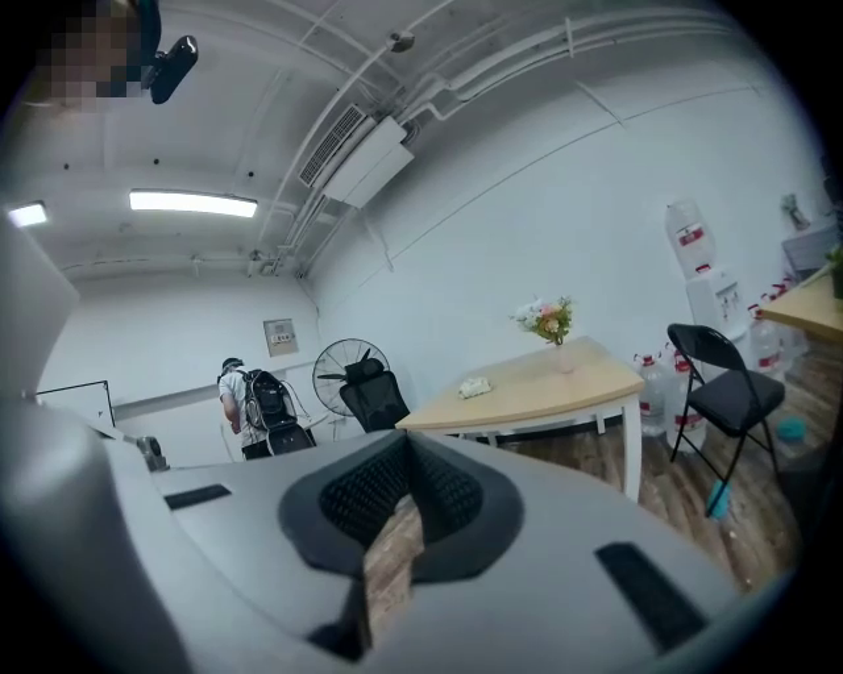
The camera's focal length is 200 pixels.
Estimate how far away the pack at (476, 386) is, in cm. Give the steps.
Real span ≈ 15.9 cm
Endpoints: (459, 389), (490, 385)
Apparent span = √((490 - 459)² + (389 - 385)²) = 31 px
Distance from the camera = focal length × real span / apparent span = 200 × 15.9 / 31 = 102.6 cm
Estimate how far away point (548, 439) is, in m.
1.353
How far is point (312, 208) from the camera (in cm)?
192.6
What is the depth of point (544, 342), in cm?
135.1
